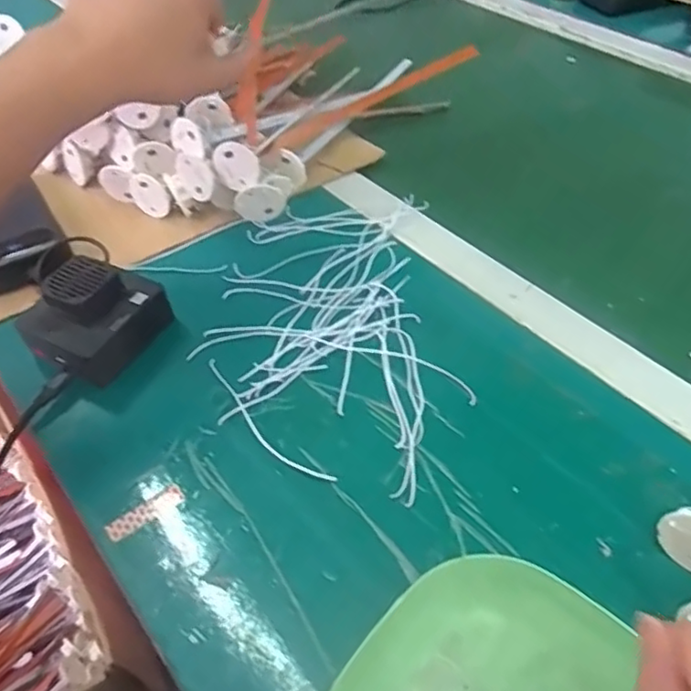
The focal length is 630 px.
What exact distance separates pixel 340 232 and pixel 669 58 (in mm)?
509

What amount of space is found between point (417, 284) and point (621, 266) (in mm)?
169

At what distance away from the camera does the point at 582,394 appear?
15.71 inches

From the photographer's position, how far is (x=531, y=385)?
0.405 meters

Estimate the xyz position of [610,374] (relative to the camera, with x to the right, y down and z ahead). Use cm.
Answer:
(17.3, 1.9, 41.2)

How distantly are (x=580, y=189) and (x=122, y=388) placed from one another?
443 millimetres

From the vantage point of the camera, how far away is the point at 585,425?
0.383 meters

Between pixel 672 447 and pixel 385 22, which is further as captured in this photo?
pixel 385 22

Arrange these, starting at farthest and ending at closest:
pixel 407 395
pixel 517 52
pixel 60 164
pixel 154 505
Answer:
pixel 517 52 > pixel 60 164 > pixel 407 395 > pixel 154 505

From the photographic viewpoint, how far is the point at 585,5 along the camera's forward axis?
0.855m

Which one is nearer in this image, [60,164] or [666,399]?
[666,399]

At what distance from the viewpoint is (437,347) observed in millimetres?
428

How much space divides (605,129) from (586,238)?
0.212 meters

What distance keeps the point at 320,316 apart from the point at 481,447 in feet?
0.477

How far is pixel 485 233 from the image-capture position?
0.531 m

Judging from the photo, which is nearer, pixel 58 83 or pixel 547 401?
pixel 58 83

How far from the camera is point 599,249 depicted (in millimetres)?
518

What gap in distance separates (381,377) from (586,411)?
0.423 ft

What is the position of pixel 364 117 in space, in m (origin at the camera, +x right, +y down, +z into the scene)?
(0.019, -0.233, 0.644)

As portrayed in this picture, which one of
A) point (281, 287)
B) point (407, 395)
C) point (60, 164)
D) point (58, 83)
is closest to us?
point (58, 83)

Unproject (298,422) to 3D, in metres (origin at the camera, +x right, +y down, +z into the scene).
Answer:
(-0.030, 0.049, 0.396)

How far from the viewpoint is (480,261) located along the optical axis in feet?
1.613

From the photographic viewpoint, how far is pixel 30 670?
2.904 ft
